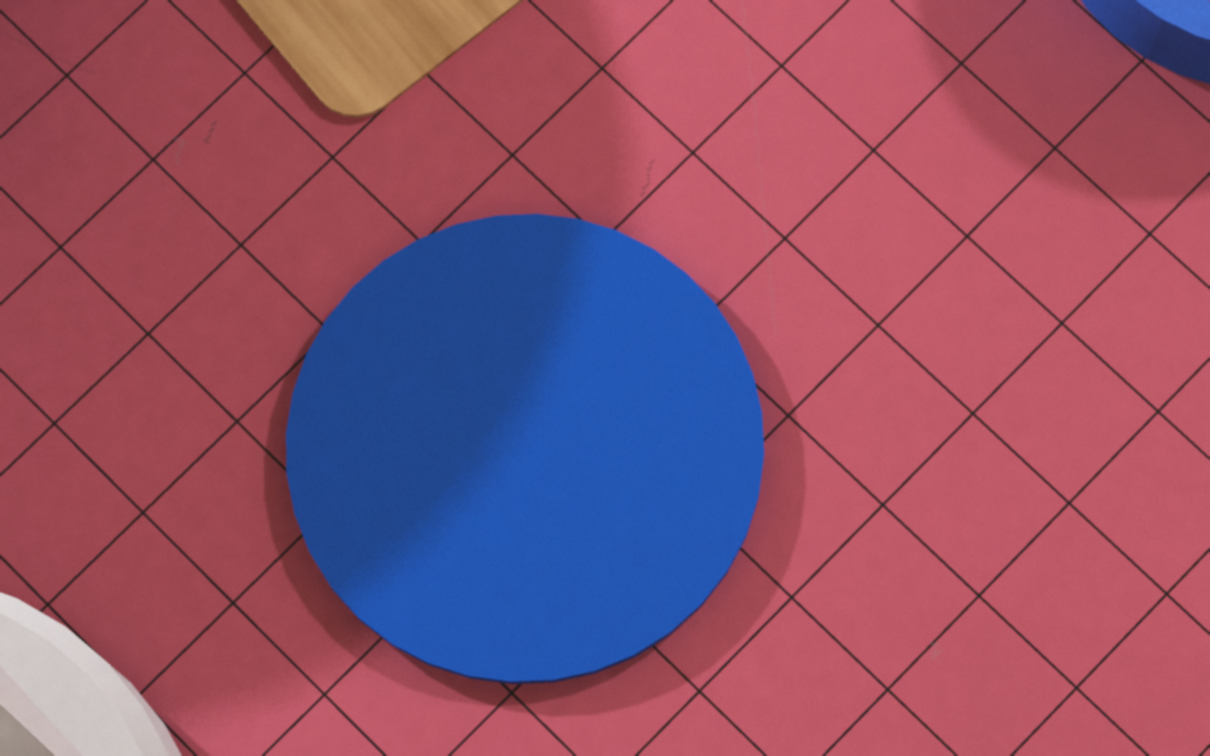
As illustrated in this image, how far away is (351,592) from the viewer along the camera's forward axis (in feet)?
2.12

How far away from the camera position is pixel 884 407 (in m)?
0.66

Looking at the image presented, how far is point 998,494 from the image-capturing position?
0.65 m

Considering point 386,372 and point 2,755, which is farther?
point 386,372

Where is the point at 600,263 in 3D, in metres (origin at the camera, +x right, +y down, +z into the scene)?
(-0.001, -0.023, 0.660)

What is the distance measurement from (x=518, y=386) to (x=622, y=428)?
0.075 feet

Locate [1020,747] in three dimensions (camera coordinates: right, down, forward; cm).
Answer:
(8.2, 7.3, 63.9)

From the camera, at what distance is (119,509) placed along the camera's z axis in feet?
2.15

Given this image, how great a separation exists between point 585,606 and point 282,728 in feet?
0.21

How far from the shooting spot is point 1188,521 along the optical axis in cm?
64.9

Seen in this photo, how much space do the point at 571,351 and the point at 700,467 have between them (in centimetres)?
3.5

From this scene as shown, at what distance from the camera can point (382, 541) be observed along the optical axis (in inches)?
25.50

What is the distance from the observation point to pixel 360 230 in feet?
2.19

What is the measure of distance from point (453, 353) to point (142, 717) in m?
0.10

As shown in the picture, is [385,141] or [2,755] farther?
[385,141]

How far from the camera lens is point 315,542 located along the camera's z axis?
25.52 inches
